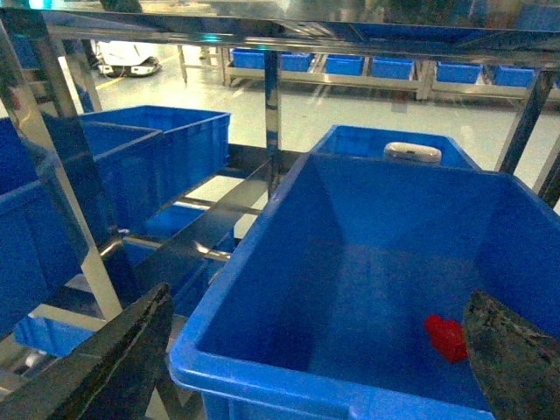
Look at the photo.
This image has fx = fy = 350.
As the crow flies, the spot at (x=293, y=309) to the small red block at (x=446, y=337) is 20.5 cm.
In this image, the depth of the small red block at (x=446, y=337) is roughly 42.1 cm.
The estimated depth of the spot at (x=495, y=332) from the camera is 8.4 cm.
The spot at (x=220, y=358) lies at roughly 21.4 cm from the camera.
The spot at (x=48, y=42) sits 30.0 cm from the camera.
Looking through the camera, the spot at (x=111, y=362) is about 6.9 cm away.
